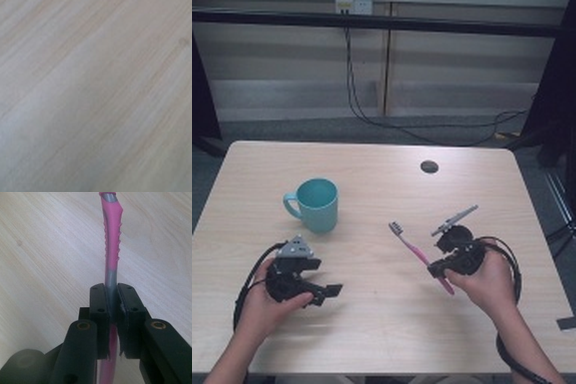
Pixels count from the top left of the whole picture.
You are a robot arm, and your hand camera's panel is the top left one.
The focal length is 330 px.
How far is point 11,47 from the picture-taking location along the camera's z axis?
0.14m

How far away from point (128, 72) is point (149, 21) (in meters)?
0.04

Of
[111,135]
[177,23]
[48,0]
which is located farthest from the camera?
[177,23]

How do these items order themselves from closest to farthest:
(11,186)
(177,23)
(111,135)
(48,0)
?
(11,186)
(111,135)
(48,0)
(177,23)

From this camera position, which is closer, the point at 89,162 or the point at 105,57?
the point at 89,162

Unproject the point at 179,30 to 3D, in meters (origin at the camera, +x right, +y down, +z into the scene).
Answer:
(0.044, -0.036, 0.183)

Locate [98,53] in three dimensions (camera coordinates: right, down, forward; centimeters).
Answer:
(0.1, -2.1, 15.9)

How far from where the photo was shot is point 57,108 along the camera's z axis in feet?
0.45

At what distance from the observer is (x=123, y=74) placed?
15.7cm

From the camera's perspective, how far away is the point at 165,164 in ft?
0.47

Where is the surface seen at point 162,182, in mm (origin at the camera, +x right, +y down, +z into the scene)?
(26, 34, 138)

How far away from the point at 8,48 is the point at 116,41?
0.06 metres

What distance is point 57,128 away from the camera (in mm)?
134

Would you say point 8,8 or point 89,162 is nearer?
point 89,162

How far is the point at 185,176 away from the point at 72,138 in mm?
49

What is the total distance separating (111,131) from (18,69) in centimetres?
4.8

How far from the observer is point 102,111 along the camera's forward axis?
144mm

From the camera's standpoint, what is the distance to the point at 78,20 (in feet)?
0.54

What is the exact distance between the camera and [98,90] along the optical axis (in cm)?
14.8

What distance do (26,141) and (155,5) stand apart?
11.0cm

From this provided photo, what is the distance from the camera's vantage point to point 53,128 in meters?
0.13
